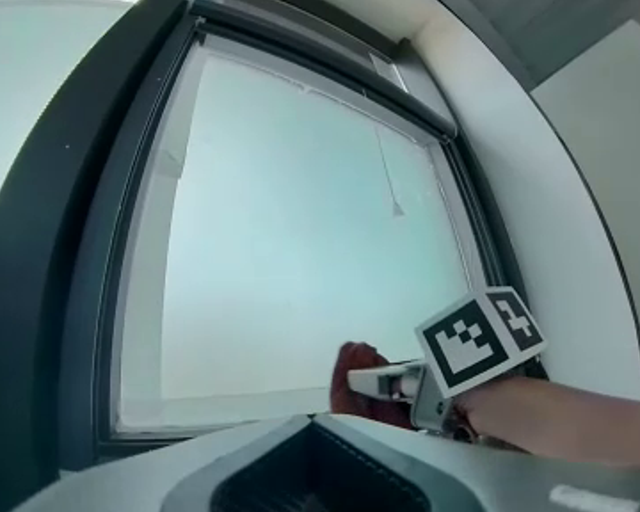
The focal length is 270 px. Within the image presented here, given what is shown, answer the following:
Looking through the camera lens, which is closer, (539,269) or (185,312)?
(185,312)

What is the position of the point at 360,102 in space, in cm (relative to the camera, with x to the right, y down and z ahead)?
(11.7, -44.0, 72.4)

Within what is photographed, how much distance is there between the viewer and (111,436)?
0.180 m

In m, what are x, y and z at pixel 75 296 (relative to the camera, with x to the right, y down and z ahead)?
(-0.217, 0.030, 0.183)

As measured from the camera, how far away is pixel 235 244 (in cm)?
39.4

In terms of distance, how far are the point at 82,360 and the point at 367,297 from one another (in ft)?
1.398

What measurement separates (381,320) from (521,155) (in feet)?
2.309

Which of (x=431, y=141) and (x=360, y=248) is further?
(x=431, y=141)

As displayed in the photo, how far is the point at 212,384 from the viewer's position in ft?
0.936

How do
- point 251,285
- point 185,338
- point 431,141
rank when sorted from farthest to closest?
point 431,141 → point 251,285 → point 185,338

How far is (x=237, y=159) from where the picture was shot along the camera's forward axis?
478 millimetres

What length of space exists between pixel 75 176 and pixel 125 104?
0.147 metres

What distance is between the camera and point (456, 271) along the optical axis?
70.6 centimetres

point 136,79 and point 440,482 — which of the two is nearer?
point 440,482

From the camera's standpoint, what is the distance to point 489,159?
79.9cm

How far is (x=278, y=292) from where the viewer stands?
39.4 cm

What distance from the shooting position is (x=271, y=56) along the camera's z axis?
0.580m

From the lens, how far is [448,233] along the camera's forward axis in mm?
775

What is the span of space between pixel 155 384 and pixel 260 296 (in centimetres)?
18.3

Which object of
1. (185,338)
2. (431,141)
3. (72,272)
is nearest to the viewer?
(72,272)

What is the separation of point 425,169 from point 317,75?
474 mm

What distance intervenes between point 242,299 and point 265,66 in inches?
23.29

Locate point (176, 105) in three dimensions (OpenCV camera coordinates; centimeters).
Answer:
(-26.6, -29.4, 44.5)
